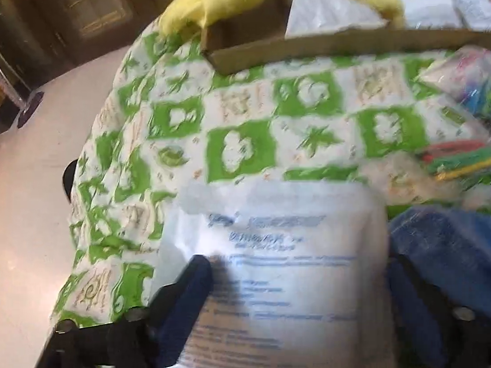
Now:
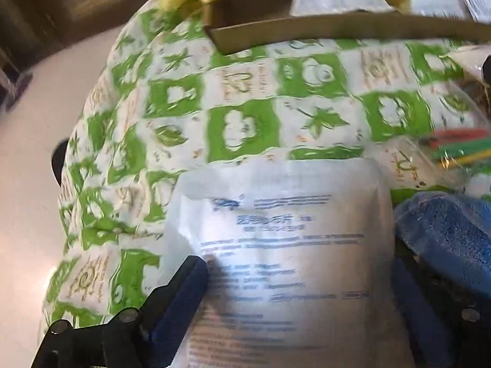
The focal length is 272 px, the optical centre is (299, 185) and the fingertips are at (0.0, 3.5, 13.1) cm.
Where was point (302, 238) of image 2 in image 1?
[293, 258]
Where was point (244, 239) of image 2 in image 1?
[235, 256]
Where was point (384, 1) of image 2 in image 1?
[377, 16]
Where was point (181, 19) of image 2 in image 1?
[182, 41]
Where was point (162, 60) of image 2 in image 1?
[164, 83]
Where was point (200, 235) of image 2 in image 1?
[195, 249]
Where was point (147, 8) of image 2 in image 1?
[150, 31]
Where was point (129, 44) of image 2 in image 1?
[134, 67]
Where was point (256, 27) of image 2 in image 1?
[252, 49]
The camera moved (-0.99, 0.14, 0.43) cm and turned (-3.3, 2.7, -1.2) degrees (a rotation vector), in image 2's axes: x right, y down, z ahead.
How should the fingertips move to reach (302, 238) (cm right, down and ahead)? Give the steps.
Match in image 1: (293, 258)
Lens distortion: small
Corrected for the turn = (293, 258) rotated by (3.3, -2.7, 1.2) degrees = (279, 241)
Parallax in x = 279 - 302 = -23 px
Pixels from centre = 279 - 299 = -20 px
Depth = (focal length * move right - pixels from centre * move ahead) / parallax = (272 * (-0.99) - (-20) * 0.43) / (-23) = (-269.28 - (-8.6)) / (-23) = -260.68 / (-23) = 11.3 cm
Right of the camera = (x - centre x) * depth / focal length = (302 - 299) * 11.3 / 272 = 0.1 cm
Down from the camera = (y - centre y) * depth / focal length = (238 - 185) * 11.3 / 272 = 2.2 cm
Offset = (right, down, depth) - fingertips = (0.1, 2.2, 11.3) - (0.0, 3.5, 13.1) = (0.1, -1.3, -1.8) cm
If I closed now, would that point be between the fingertips? maybe
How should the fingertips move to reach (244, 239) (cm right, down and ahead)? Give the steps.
Match in image 1: (235, 256)
Lens distortion: small
Corrected for the turn = (235, 256) rotated by (3.3, -2.7, 1.2) degrees = (221, 239)
Parallax in x = 221 - 244 = -23 px
Pixels from centre = 221 - 299 = -78 px
Depth = (focal length * move right - pixels from centre * move ahead) / parallax = (272 * (-0.99) - (-78) * 0.43) / (-23) = (-269.28 - (-33.54)) / (-23) = -235.74 / (-23) = 10.2 cm
Right of the camera = (x - centre x) * depth / focal length = (244 - 299) * 10.2 / 272 = -2.1 cm
Down from the camera = (y - centre y) * depth / focal length = (239 - 185) * 10.2 / 272 = 2.0 cm
Offset = (right, down, depth) - fingertips = (-2.1, 2.0, 10.2) - (0.0, 3.5, 13.1) = (-2.1, -1.5, -2.9) cm
If I closed now, would that point be between the fingertips? no
